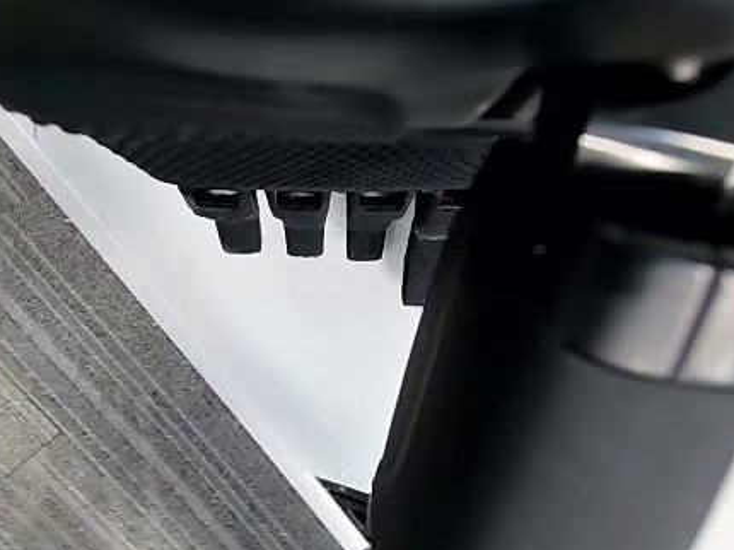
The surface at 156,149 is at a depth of 7.1 centimetres.
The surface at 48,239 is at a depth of 53.8 centimetres.
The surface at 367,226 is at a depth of 12.7 centimetres.
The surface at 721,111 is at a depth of 5.1 centimetres.
